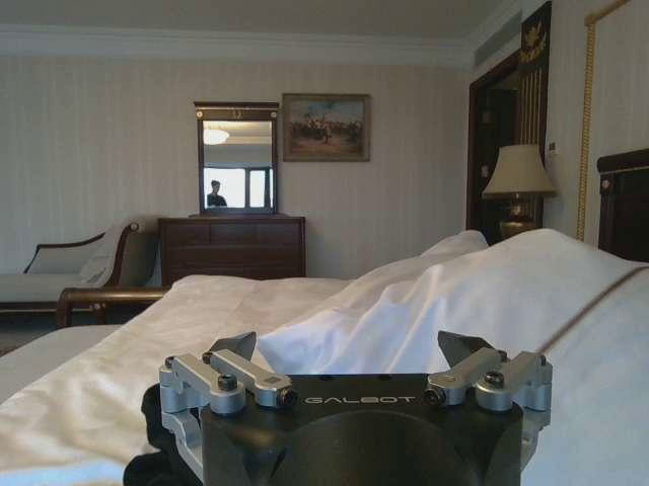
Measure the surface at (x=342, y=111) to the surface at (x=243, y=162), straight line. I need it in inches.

39.4in

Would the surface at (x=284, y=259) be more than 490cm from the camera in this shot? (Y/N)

N

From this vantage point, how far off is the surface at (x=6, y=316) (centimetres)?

338.6cm

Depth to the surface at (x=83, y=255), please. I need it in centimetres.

338.4cm

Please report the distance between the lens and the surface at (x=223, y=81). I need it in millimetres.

3518mm

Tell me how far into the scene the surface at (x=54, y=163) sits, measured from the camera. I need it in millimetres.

3441mm

